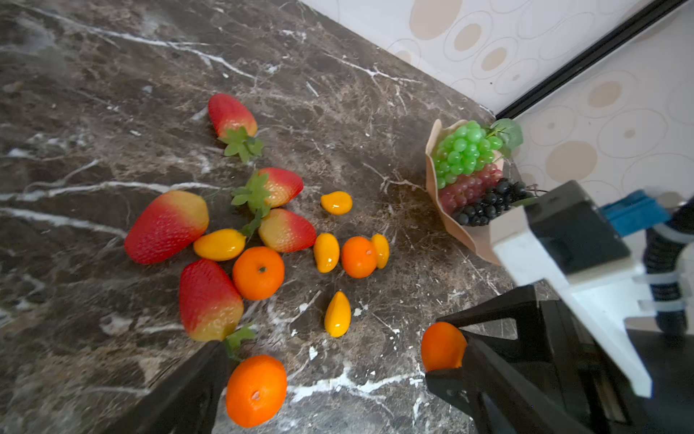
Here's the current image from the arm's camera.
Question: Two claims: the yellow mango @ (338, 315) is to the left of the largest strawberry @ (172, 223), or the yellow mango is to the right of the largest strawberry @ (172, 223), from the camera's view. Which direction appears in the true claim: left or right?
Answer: right

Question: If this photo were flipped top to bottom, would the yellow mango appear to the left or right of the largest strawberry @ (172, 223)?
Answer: right

